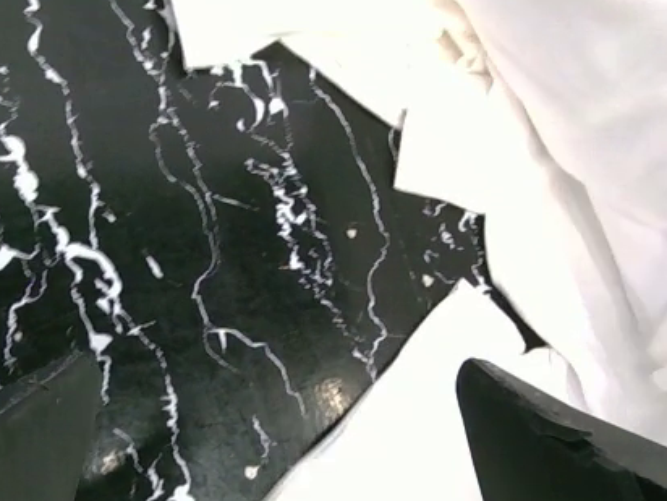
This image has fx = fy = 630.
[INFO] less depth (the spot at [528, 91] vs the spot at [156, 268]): The spot at [156, 268].
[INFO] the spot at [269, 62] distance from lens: 32.6 cm.
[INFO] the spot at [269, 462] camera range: 26.1 cm.
